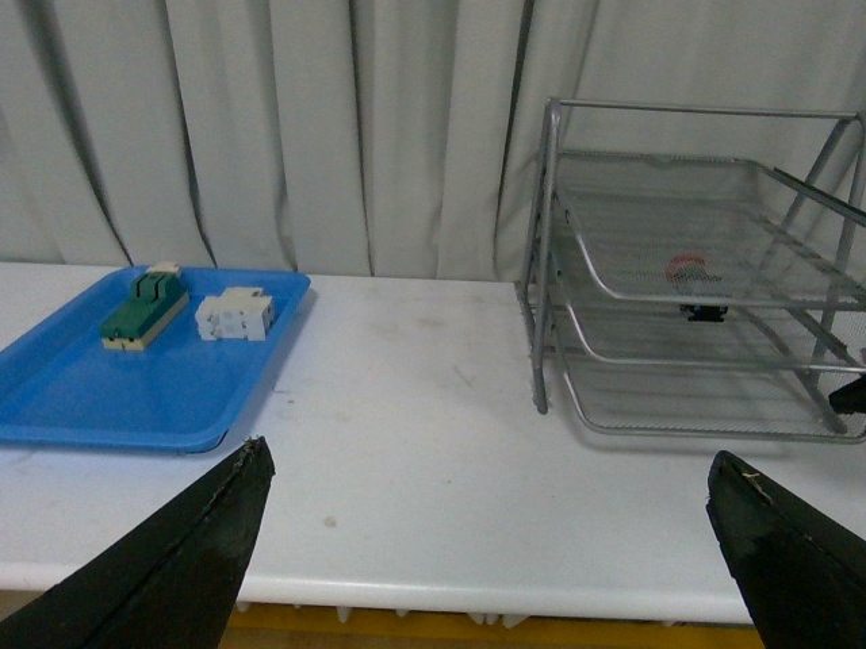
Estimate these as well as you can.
Tapping the green-topped block at (141, 308) on its right edge sends it which way, away from the centre or toward the centre of the image?
[A] away from the centre
[B] toward the centre
A
After a top-bottom mirror of this image, would the white block at (234, 314) sit in the right or left half?
[A] left
[B] right
A
